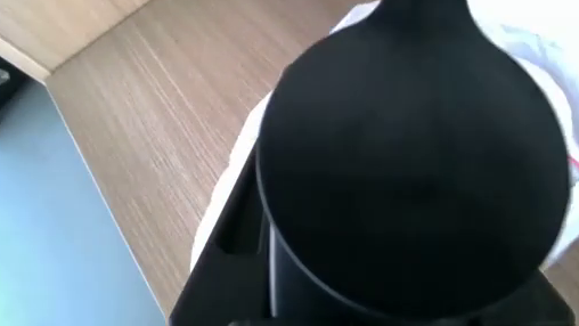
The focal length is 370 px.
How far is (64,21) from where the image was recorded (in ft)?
1.486

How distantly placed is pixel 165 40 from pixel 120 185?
193mm

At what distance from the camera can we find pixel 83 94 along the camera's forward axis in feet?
1.561

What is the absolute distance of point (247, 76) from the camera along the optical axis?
1.412 ft

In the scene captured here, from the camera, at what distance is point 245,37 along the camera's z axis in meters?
0.455

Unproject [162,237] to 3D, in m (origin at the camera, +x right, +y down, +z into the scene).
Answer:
(-0.125, 0.074, 0.379)

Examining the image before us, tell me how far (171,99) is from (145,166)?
8.5cm

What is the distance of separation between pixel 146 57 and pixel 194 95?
0.096m

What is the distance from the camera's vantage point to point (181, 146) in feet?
1.359

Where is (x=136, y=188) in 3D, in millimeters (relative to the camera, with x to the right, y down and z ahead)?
(-163, 27, 408)

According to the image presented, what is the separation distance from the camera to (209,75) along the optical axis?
444 mm

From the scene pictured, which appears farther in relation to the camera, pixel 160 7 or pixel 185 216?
pixel 160 7

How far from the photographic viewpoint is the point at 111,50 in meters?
0.493

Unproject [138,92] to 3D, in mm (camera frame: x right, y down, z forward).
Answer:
(-181, -85, 457)

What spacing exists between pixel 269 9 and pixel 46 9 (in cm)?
25.5

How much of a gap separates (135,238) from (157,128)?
125mm

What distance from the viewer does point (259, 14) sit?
46.4cm

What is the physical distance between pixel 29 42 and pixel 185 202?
0.277 metres

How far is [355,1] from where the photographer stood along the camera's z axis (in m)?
0.442
